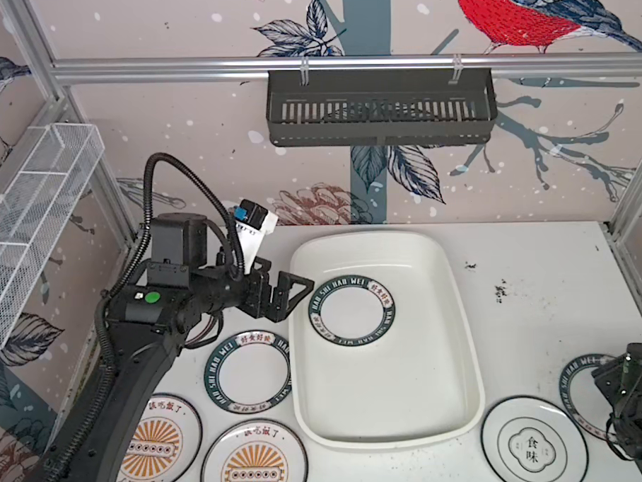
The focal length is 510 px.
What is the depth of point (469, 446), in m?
0.89
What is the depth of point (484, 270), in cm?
115.6
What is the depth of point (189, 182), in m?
0.66
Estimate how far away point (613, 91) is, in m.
1.01
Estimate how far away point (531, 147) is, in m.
1.12
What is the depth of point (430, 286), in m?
1.11
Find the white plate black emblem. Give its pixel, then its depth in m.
(535, 446), 0.886 m
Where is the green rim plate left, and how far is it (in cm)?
(248, 372), 100.9 cm
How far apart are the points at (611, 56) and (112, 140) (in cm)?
98.8
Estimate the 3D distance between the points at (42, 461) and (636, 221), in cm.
125.1
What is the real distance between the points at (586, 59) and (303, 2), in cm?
52.0
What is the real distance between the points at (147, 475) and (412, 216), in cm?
79.1
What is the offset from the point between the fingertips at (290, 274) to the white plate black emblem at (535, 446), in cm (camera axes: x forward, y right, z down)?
11.2, 40.9, 29.6
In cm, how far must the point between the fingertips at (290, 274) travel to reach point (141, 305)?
26.6
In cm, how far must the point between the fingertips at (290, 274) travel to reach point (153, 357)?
29.3
